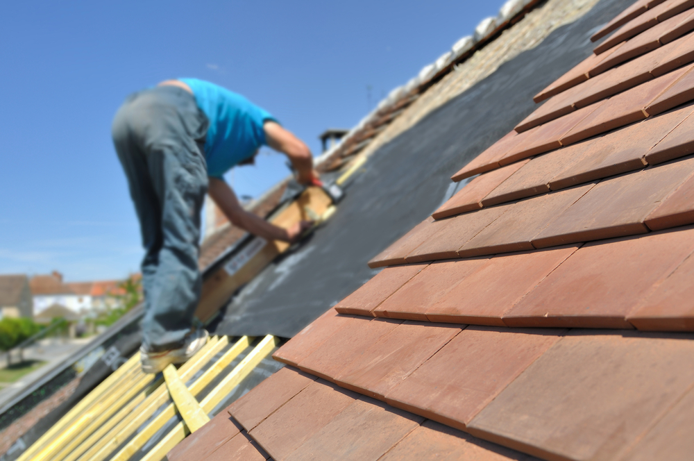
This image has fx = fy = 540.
**Question:** What's the depth to the white sneaker @ (173, 354)?
(a) 200 centimetres
(b) 549 centimetres
(c) 331 centimetres
(d) 911 centimetres
**Answer:** a

**Question:** The grey work trousers length?
(a) 71 centimetres
(b) 49 centimetres
(c) 102 centimetres
**Answer:** c

**Question:** The length of the white sneaker @ (173, 354) is what?
(a) 27 centimetres
(b) 56 centimetres
(c) 13 centimetres
**Answer:** a

